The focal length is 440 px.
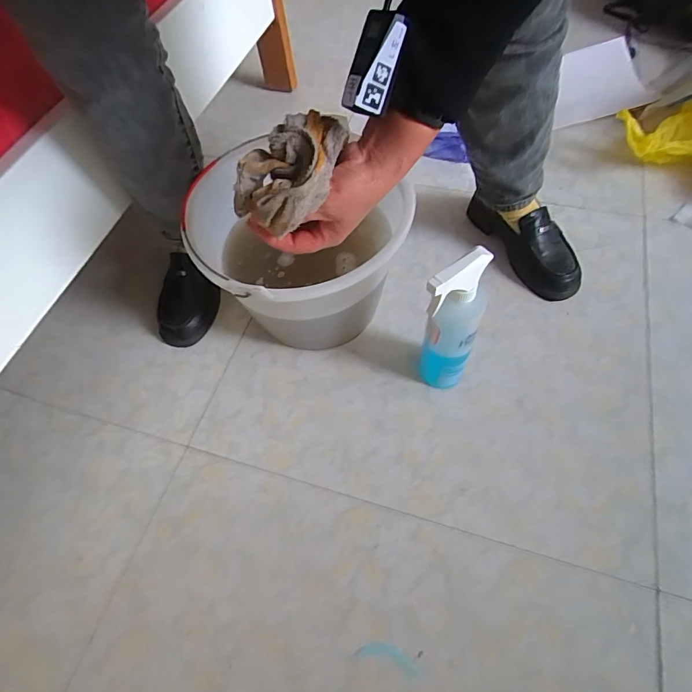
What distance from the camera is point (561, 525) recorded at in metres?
0.527

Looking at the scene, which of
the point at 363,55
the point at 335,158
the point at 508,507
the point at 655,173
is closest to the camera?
the point at 363,55

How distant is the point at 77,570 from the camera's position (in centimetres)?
53.6

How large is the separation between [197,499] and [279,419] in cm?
14.6

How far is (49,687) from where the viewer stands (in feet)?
1.573

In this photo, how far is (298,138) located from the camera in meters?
0.356

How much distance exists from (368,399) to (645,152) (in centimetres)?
63.4

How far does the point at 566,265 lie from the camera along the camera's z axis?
0.684m

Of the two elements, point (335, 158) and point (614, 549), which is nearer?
point (335, 158)

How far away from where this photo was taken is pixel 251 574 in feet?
1.688

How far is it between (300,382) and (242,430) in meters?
0.104

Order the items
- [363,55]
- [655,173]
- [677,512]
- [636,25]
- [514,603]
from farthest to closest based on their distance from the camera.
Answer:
[636,25] → [655,173] → [677,512] → [514,603] → [363,55]

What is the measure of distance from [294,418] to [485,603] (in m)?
0.322

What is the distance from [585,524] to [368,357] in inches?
13.68

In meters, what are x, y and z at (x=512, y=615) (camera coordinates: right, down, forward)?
(0.187, 0.302, 0.490)

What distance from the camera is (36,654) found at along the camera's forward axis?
496 mm

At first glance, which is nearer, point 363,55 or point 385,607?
point 363,55

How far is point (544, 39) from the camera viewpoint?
41.3 cm

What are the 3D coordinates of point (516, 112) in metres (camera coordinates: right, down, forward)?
(0.193, -0.264, 0.493)

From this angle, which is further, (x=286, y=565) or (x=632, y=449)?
(x=632, y=449)

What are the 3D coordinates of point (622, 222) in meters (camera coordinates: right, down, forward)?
(0.488, -0.218, 0.771)

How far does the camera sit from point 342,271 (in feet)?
1.911

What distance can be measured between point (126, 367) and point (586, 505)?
2.239 ft
